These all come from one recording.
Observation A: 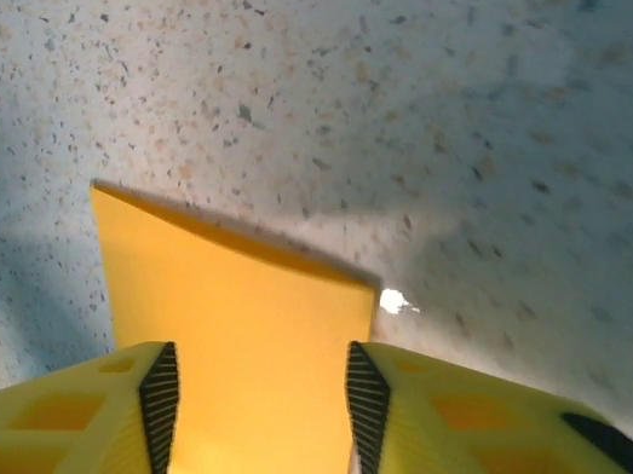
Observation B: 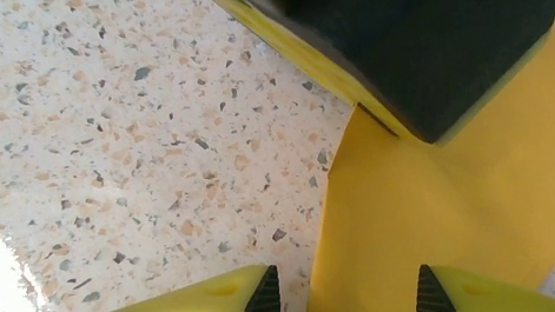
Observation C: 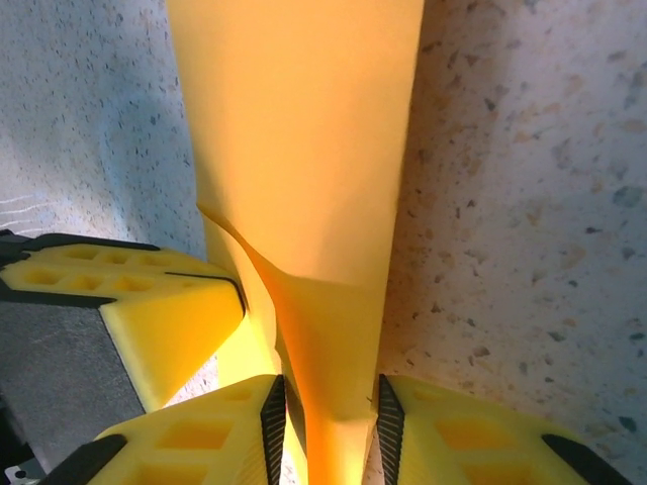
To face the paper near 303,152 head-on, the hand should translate 6 mm to the left and 51 mm up.
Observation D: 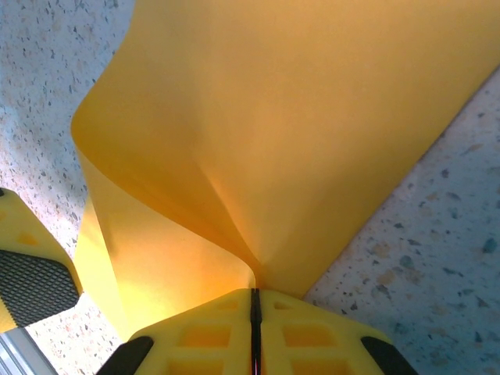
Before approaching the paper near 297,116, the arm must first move 10 mm to the right and 55 mm up.
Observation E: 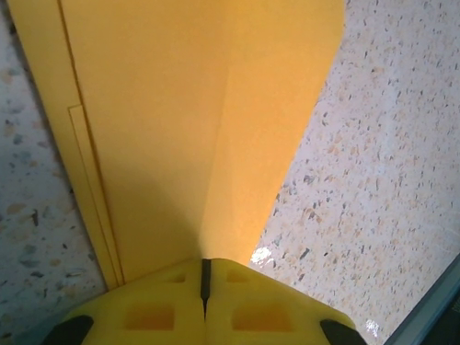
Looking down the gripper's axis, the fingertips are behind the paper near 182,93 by 10 mm.
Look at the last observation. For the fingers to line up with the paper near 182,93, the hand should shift 6 mm to the left.
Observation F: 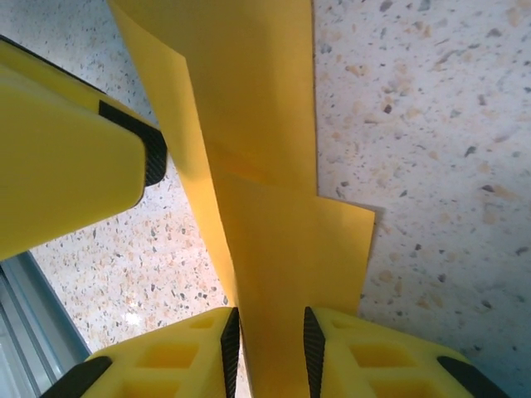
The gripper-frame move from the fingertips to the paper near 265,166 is 2 mm to the left, 37 mm up and 30 mm forward.
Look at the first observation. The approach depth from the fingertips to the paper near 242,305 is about 33 mm.
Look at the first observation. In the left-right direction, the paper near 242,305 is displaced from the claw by 5 mm to the left.
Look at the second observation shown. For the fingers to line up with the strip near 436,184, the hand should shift 25 mm to the right.
